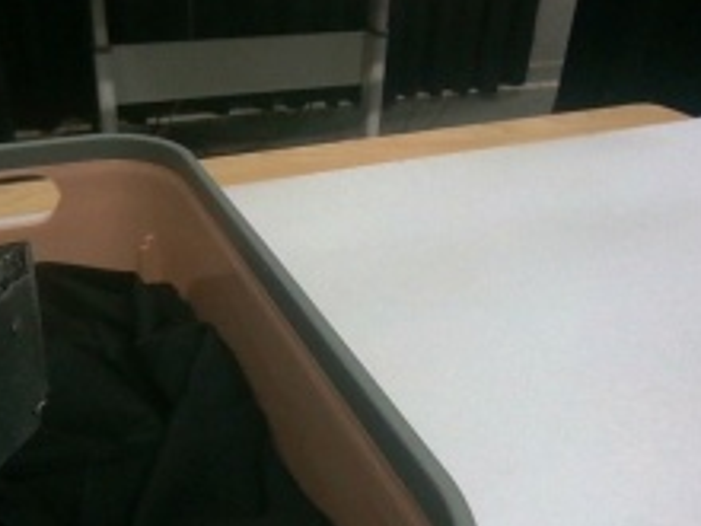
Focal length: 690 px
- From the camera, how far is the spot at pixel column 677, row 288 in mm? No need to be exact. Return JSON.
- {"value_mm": 405}
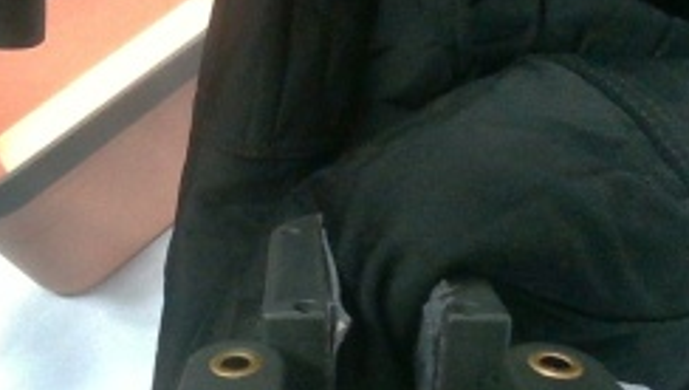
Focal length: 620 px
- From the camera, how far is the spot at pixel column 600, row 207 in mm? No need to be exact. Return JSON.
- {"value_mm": 95}
